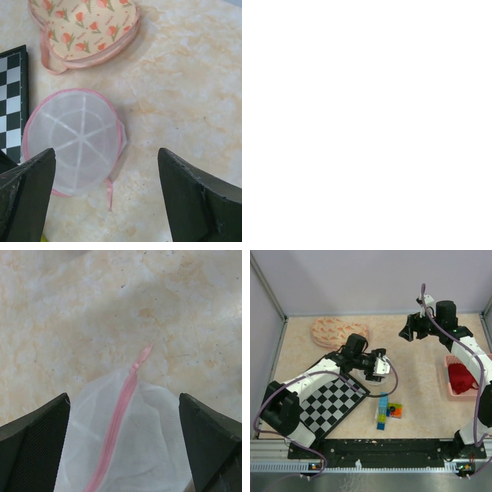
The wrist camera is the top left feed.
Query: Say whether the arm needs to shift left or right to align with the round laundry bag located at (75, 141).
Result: left
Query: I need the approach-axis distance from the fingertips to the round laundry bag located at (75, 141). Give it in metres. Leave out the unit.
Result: 0.103
